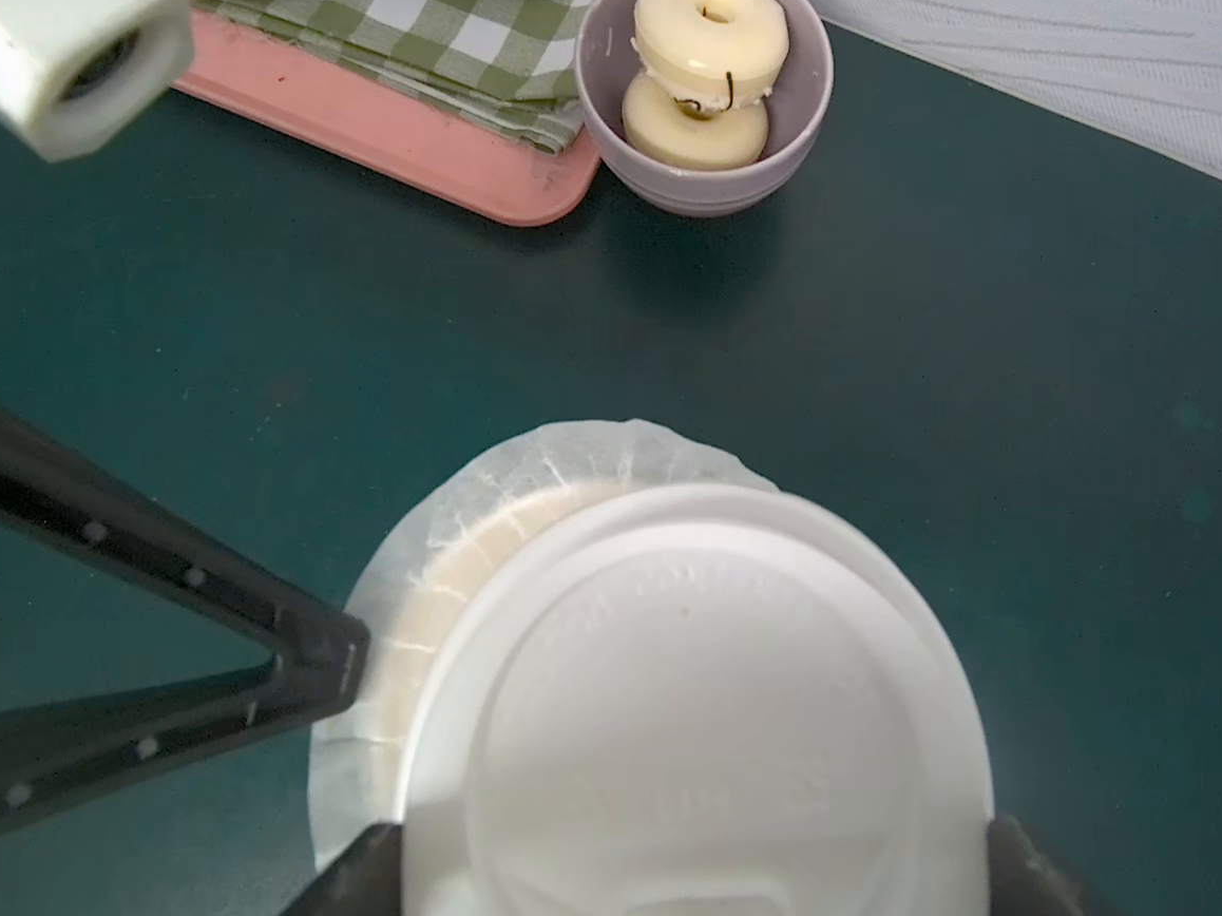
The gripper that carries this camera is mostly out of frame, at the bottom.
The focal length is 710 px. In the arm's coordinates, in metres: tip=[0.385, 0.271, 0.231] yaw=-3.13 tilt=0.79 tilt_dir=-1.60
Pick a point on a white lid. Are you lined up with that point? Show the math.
White lid: pixel (688, 776)
Where the gripper would land if it went straight down: (671, 871)
Gap right in the picture: about 0.002 m
Gap up in the picture: about 0.011 m
Picture right, in the arm's axes = (cos(yaw), sin(yaw)) = (cos(-3.13), sin(-3.13)) = (-1.000, -0.012)
Picture up, in the arm's axes = (-sin(yaw), cos(yaw)) = (0.012, -1.000)
Move = gap right * picture right + gap up * picture up = 0.002 * (-1.000, -0.012) + 0.011 * (0.012, -1.000) = (-0.002, -0.011) m
New position = tip + move = (0.385, 0.271) + (-0.002, -0.011) = (0.383, 0.260) m
Length of the move = sqrt((-0.002)^2 + (-0.011)^2) = 0.011 m
Lined up (within 0.02 m)? 0.011 < 0.02, so yes
